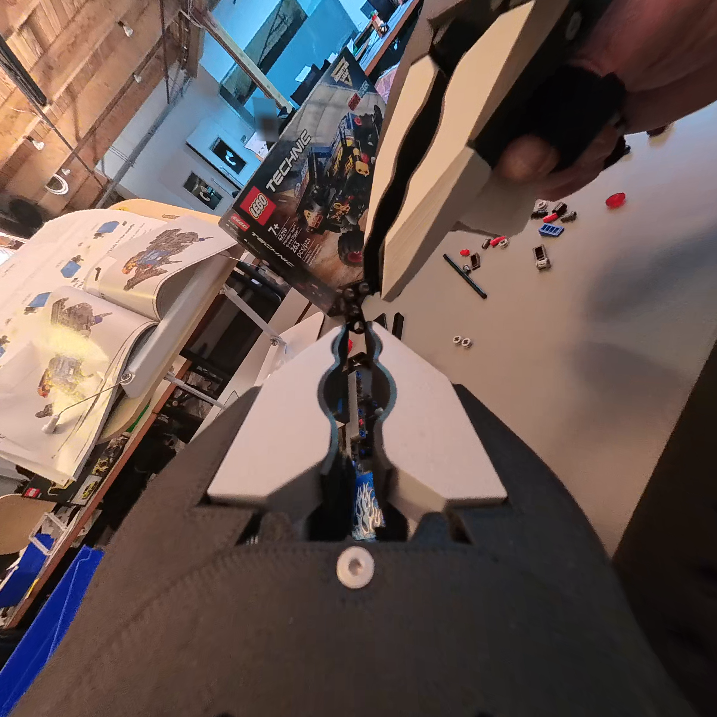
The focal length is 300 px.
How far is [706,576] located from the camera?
0.101 metres

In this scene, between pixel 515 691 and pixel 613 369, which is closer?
pixel 515 691

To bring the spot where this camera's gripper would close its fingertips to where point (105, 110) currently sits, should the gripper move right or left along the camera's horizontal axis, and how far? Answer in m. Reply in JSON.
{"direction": "left", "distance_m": 3.870}

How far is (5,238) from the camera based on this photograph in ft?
13.116

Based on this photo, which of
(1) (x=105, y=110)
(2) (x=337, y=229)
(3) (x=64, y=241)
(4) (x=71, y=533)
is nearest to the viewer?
(2) (x=337, y=229)

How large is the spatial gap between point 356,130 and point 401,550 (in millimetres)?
466

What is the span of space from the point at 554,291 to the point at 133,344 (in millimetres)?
398

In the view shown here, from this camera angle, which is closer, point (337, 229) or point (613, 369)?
point (613, 369)

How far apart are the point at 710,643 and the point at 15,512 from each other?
233.4cm

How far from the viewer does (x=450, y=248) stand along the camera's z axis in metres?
0.332

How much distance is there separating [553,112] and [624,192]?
6.68 inches

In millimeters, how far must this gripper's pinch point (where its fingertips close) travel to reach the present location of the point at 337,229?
277

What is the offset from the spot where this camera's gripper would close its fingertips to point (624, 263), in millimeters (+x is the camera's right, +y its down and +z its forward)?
(169, -45, 40)

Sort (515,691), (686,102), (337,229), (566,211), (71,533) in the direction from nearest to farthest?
(515,691) → (686,102) → (566,211) → (337,229) → (71,533)

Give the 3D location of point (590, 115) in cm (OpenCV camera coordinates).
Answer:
(8.1, -8.5, 10.5)

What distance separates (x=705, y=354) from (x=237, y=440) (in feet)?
0.684

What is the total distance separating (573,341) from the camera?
0.190 meters

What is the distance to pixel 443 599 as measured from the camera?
4.5cm

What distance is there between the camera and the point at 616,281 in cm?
19.0

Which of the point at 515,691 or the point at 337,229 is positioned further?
the point at 337,229

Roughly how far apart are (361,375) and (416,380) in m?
0.144

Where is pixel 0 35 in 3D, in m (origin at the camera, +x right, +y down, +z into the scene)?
(-3.130, -2.829, 2.633)

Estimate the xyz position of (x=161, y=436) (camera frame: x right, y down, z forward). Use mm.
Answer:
(-1410, 557, 2153)

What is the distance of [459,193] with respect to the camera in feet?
0.361

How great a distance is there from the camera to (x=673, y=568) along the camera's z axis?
0.352 ft

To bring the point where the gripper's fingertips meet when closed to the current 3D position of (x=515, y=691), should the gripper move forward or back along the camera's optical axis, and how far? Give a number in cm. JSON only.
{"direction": "back", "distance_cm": 11.4}

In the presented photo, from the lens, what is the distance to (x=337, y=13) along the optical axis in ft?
16.112
